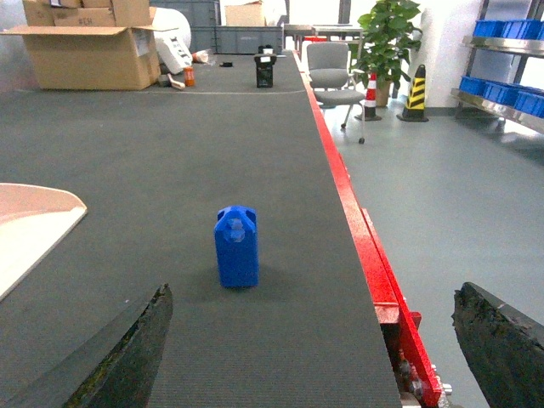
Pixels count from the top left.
how far do I still have to push forward to be even with the blue block at pixel column 235, row 229
The gripper's remaining advance to be level with the blue block at pixel column 235, row 229 is 24 cm.
Need the left-right offset of the blue block at pixel column 235, row 229 wrt the fingertips.
The side-to-side move that centers the gripper on the blue block at pixel column 235, row 229 is 6 cm to the left.
